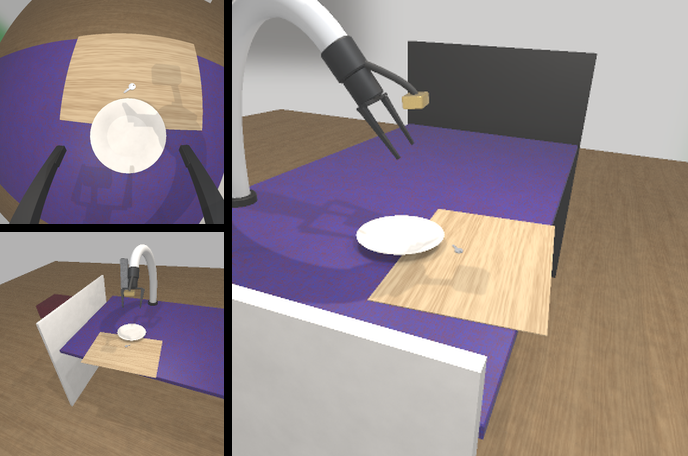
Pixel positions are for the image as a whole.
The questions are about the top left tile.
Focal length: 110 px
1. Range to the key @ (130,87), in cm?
31.0 centimetres
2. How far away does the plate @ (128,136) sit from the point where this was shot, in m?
0.297 metres
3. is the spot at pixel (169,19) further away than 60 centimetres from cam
yes
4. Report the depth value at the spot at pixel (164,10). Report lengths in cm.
112.9 centimetres
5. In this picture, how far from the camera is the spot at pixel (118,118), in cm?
30.6 centimetres
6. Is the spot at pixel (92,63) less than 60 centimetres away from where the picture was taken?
yes
